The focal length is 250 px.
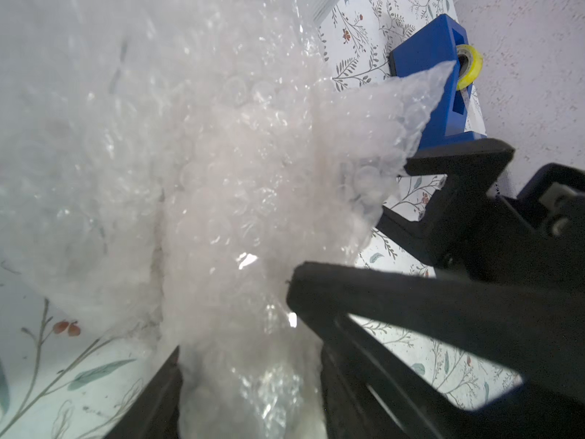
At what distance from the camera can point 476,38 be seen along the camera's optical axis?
1.822 feet

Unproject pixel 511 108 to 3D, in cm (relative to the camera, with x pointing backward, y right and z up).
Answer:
(-55.3, 44.0, 21.1)

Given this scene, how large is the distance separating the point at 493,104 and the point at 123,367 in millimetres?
739

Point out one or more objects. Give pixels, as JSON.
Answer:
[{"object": "bubble wrap", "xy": [232, 227]}]

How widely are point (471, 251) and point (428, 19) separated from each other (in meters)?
0.421

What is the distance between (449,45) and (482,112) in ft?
1.168

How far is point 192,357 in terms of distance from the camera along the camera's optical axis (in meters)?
0.085

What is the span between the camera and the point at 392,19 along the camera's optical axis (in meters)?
0.338

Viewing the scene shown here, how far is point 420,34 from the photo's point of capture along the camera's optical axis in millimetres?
319

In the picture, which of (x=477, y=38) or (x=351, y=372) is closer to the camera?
(x=351, y=372)

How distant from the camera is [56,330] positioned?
10.4cm

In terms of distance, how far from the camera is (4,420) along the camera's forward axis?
91 millimetres

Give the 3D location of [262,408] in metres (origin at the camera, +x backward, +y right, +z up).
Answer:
(-0.084, -0.011, -0.061)

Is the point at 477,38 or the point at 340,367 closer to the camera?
the point at 340,367

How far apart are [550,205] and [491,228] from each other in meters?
0.020

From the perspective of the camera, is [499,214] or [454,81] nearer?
[499,214]

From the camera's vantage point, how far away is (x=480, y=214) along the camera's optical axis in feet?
0.420

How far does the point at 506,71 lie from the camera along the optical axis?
0.547 metres
